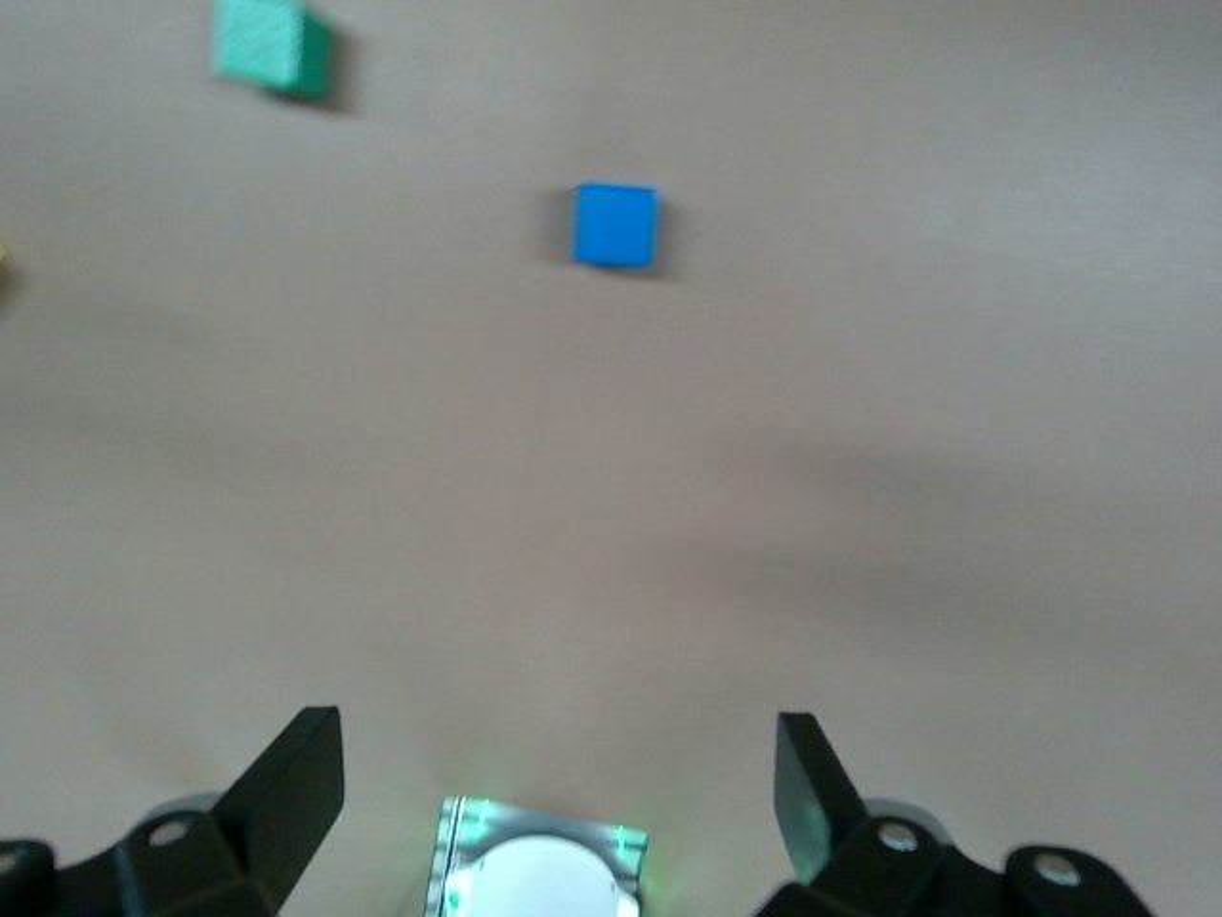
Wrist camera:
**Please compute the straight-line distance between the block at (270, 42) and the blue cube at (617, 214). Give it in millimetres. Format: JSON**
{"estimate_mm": 233}

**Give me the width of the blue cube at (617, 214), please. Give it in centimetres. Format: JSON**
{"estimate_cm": 5.1}

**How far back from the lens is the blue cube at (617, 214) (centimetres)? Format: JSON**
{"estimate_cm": 47.1}

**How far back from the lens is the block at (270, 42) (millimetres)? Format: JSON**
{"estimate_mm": 444}

